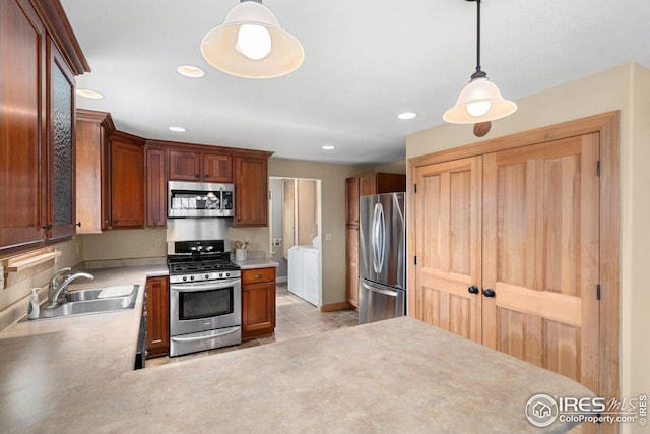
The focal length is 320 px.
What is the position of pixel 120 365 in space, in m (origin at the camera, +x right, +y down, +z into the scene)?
(-0.83, 0.60, 1.28)

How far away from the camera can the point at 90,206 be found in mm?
2656

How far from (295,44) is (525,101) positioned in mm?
2115

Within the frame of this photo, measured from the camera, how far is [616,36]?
4.96 ft

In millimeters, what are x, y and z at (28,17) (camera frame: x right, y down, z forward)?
(-985, -663, 1052)

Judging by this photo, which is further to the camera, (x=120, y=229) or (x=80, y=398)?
(x=120, y=229)

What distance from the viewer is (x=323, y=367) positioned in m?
1.15

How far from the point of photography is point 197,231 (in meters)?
4.01

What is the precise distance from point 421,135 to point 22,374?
326 cm

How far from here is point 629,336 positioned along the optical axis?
1767 mm

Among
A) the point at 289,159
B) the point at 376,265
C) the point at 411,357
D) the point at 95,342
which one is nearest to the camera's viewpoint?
the point at 411,357

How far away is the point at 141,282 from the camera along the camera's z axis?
2861 mm

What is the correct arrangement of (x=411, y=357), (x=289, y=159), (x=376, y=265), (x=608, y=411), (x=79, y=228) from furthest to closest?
(x=289, y=159)
(x=376, y=265)
(x=79, y=228)
(x=608, y=411)
(x=411, y=357)

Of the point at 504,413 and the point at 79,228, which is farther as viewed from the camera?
the point at 79,228

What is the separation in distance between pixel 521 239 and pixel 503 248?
0.16 m

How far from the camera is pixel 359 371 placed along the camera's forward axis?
1.12 m

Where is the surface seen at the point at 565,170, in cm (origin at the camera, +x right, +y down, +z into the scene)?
(156, -30, 206)

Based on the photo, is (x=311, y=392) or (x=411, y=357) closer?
(x=311, y=392)

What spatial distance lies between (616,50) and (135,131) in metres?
3.79

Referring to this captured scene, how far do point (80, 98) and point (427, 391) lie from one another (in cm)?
282

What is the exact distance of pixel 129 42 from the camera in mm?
1544

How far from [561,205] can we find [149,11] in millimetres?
2531

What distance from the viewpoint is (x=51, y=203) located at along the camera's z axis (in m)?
1.26
